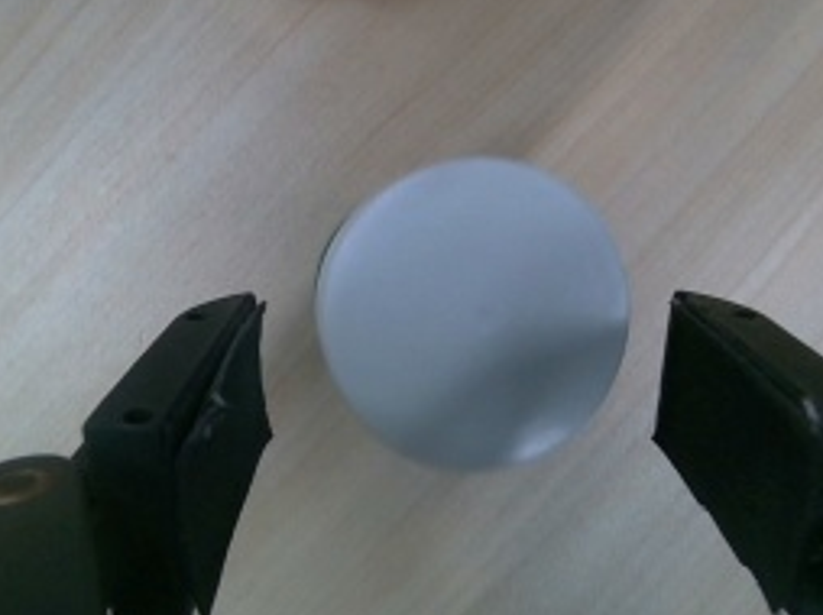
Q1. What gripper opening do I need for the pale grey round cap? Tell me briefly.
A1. 1.9 inches, roughly.

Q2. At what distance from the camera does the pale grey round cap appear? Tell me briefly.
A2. The depth is 4.2 inches.

